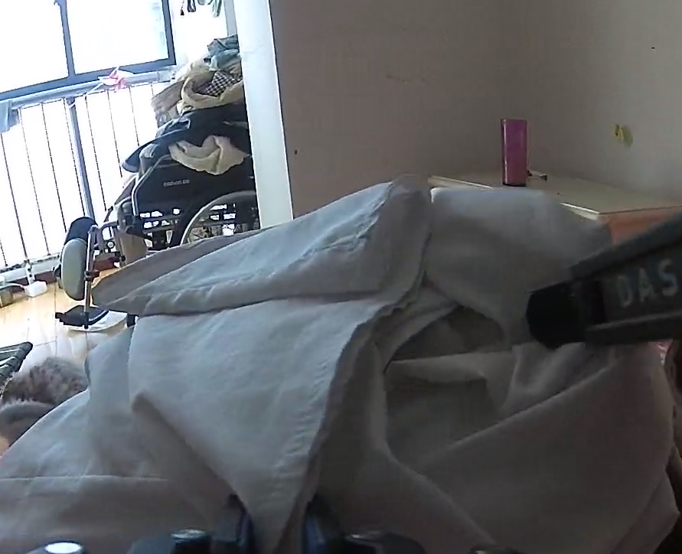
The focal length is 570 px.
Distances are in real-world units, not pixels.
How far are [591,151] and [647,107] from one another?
251mm

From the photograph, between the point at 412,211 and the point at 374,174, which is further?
the point at 374,174

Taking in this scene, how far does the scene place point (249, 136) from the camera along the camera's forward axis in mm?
1869

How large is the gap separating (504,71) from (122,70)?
81.09 inches

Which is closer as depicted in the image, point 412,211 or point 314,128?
point 412,211

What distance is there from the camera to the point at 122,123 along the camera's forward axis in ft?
9.418

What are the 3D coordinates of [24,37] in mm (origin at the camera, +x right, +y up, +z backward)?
(-1643, 1388, -2606)

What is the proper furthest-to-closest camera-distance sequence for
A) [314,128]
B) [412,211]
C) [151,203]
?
[151,203], [314,128], [412,211]

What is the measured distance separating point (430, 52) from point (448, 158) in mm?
343

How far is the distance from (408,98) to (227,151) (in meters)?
0.609

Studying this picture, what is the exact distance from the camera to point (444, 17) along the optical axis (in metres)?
1.685

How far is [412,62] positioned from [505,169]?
1.910ft

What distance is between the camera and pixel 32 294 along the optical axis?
2637 mm

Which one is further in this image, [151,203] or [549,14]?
[151,203]

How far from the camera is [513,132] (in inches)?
48.34

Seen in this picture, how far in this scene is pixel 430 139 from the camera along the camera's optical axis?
5.695 ft

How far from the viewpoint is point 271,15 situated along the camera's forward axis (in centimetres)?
147.2

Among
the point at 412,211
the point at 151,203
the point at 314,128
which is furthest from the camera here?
the point at 151,203

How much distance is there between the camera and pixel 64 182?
2.824 m

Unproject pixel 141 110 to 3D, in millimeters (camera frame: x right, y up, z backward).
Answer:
(-1032, 924, -2876)

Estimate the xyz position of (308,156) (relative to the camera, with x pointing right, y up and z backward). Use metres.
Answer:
(-0.086, 0.339, -1.594)

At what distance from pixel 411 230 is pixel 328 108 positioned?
4.881 ft

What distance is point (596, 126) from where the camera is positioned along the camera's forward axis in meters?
1.545
